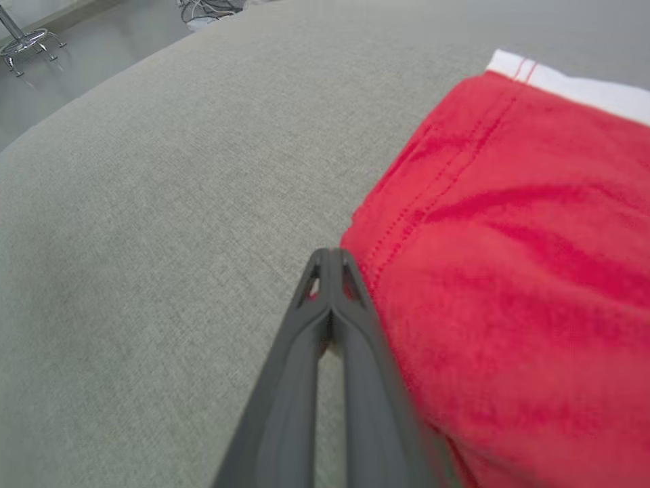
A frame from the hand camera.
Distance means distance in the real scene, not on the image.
Input: I want to know how far the spot at pixel [163, 194] is from the spot at pixel [103, 29].
Output: Looks like 2.450m.
Input: What distance separates the spot at pixel [190, 240] from the spot at pixel [61, 402]?
Output: I get 0.099m.
Input: which one is more distant the spot at pixel [61, 402] or the spot at pixel [163, 194]
Output: The spot at pixel [163, 194] is the farther one.
Input: The spot at pixel [335, 92]: more than 0.1m from the lens or not? True or false?
Output: true
Input: Between the spot at pixel [190, 240] and the spot at pixel [116, 25], which is at greater depth?
Output: The spot at pixel [116, 25], I'd say.
Input: What's the distance between the spot at pixel [42, 274] and the spot at pixel [335, 92]?
Output: It's about 0.235m.
Input: From the viewpoint of this shot, is the spot at pixel [103, 29] under 5m away? True or false?
Output: true
Input: Less than 0.4m between the lens and the spot at pixel [42, 274]? True or false?
Output: true
